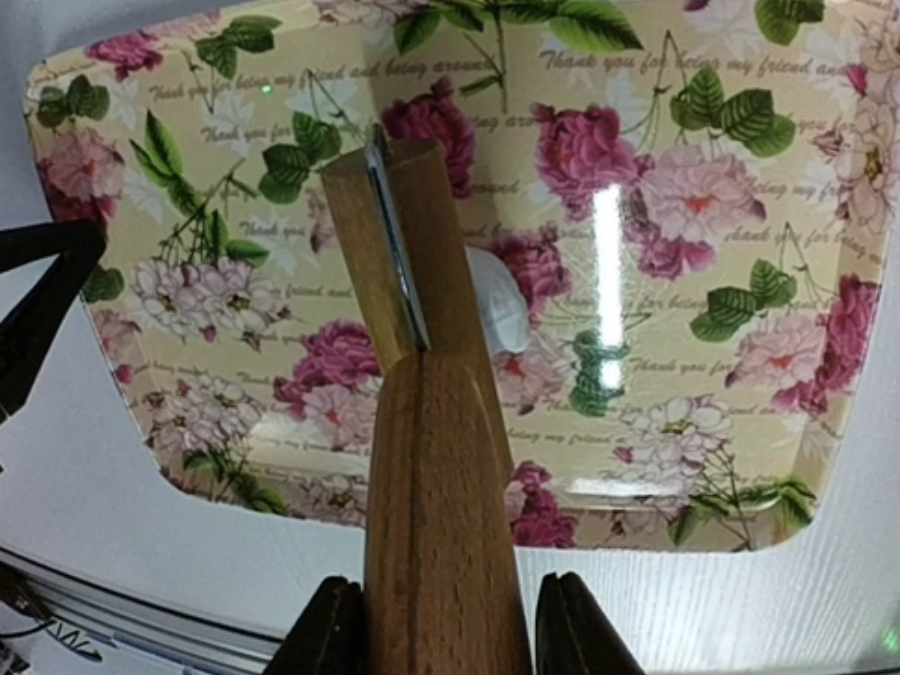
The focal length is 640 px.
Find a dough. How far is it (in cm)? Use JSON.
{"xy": [502, 304], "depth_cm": 19.4}
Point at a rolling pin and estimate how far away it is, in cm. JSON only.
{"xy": [417, 387], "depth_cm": 12.4}
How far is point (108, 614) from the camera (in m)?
0.421
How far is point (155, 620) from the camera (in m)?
0.403
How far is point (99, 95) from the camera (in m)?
0.207
